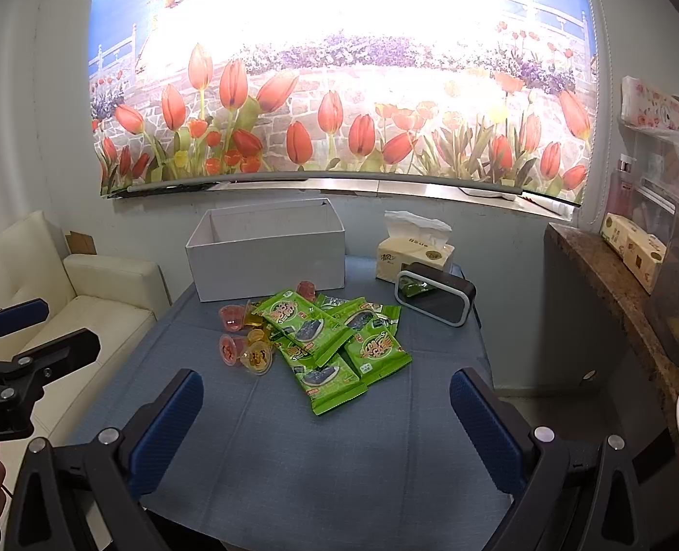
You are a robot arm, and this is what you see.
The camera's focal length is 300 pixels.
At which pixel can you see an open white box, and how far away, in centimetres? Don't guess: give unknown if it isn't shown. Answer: x=271, y=252, 51.1 cm
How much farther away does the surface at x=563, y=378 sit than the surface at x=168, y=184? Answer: around 18.4 cm
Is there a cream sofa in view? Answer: yes
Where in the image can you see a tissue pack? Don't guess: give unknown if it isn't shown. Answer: x=416, y=257
